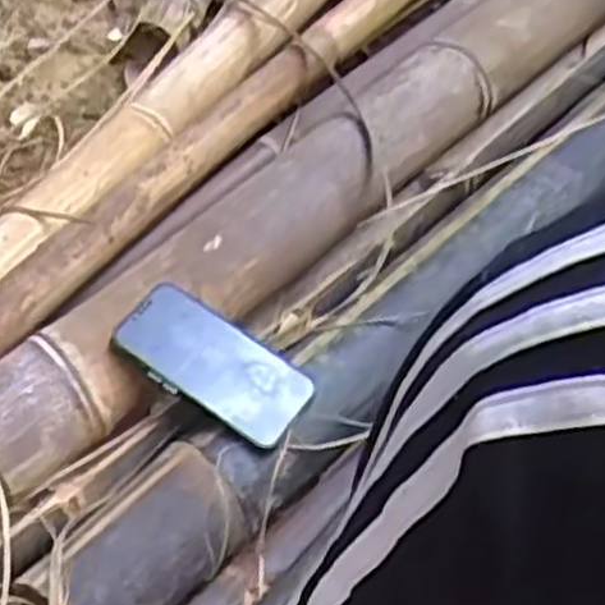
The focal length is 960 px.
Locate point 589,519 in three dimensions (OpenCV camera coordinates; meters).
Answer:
(0.061, 0.047, 0.214)

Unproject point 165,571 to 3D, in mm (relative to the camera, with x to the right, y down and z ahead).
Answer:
(-92, 182, 636)

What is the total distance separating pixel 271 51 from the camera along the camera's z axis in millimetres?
973

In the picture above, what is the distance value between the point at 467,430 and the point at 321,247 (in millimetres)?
622

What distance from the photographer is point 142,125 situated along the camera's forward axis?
88.0 cm

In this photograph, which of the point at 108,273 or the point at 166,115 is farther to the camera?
the point at 166,115

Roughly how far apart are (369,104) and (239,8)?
0.610 feet

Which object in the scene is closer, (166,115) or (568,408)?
(568,408)

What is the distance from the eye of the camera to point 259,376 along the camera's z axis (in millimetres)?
708

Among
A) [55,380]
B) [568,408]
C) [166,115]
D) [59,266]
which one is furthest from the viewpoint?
[166,115]

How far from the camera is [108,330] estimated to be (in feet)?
2.339

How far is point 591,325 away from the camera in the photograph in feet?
0.671

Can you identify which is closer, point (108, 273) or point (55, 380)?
point (55, 380)

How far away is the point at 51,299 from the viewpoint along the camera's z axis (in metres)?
0.758

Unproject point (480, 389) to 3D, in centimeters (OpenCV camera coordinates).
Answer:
(4.0, 2.0, 22.4)

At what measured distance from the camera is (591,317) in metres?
0.205

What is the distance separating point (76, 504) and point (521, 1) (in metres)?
0.682

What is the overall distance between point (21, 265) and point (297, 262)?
0.751 ft

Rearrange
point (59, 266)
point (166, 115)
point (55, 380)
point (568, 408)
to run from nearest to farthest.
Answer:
point (568, 408)
point (55, 380)
point (59, 266)
point (166, 115)

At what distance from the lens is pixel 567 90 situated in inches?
38.80

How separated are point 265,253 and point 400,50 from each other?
12.69 inches

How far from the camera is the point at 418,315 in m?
0.756
